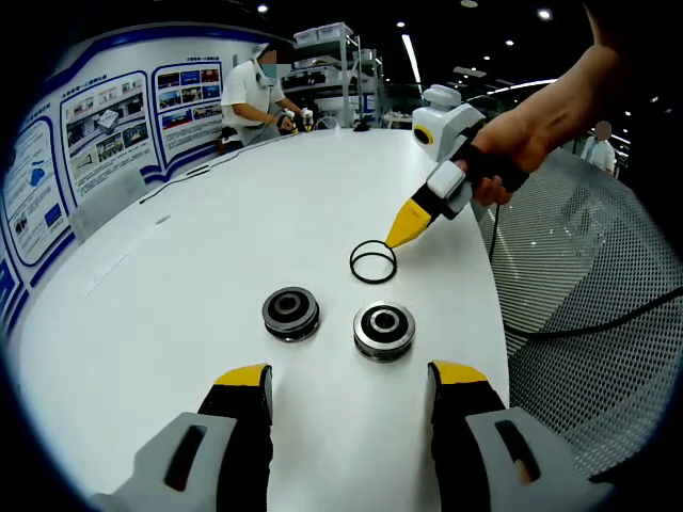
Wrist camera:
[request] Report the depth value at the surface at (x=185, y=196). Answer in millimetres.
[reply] Approximately 499 millimetres.
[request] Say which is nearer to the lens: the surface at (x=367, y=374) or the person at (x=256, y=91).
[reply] The surface at (x=367, y=374).
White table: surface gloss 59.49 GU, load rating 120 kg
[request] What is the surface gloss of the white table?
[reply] 59.49 GU
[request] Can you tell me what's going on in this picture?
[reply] A hand-held gripper with yellow tips touches thin black rings on a white table, near two round grooved metal parts, while people stand in the background of a room with wall posters.
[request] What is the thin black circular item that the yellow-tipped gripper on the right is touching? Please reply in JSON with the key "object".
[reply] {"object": "thin black ring"}
